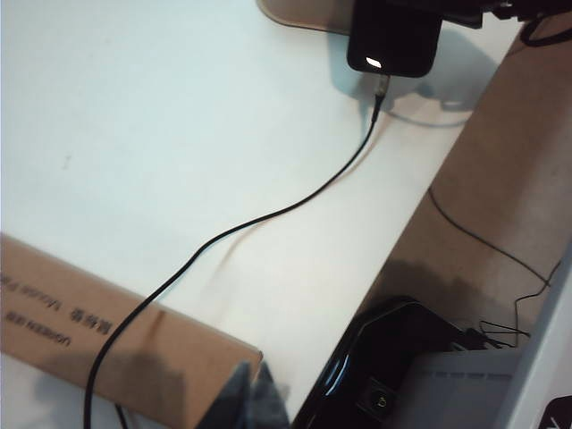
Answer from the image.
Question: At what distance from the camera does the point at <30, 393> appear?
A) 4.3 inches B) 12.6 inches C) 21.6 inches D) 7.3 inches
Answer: B

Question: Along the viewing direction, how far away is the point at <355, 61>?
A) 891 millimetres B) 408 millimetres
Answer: B

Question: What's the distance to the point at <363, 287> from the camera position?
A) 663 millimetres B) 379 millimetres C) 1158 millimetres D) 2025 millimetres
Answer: B

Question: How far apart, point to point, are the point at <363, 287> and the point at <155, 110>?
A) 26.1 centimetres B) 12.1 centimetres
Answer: A

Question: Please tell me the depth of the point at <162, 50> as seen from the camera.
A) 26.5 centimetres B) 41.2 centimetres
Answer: B

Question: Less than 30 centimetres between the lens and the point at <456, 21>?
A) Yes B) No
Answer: B

